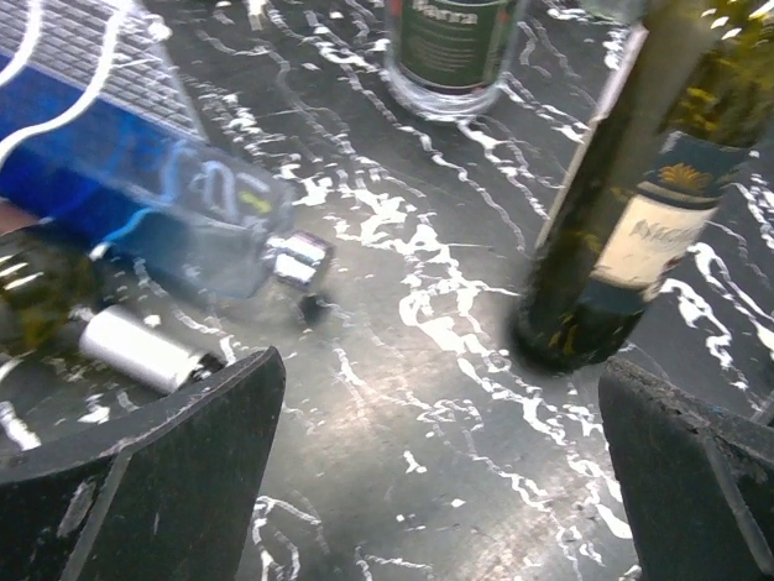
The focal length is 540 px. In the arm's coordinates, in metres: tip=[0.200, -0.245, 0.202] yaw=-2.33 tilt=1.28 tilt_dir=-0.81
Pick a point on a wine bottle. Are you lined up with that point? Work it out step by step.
Wine bottle: at (20, 299)
Spot straight below the gripper: (395, 451)
Gap right in the picture ≈ -0.195 m
Gap up in the picture ≈ 0.063 m
Picture right, in the arm's axes = (cos(yaw), sin(yaw)) = (cos(-2.33), sin(-2.33)) = (-0.688, -0.725)
Picture up, in the arm's axes = (-sin(yaw), cos(yaw)) = (0.725, -0.688)
Move = gap right × picture right + gap up × picture up = -0.195 × (-0.688, -0.725) + 0.063 × (0.725, -0.688) = (0.180, 0.098) m
New position = tip + move = (0.200, -0.245) + (0.180, 0.098) = (0.380, -0.147) m
Distance to move = √(0.180² + 0.098²) = 0.205 m
Lined up (within 0.02 m)? 0.205 ≥ 0.02, so no
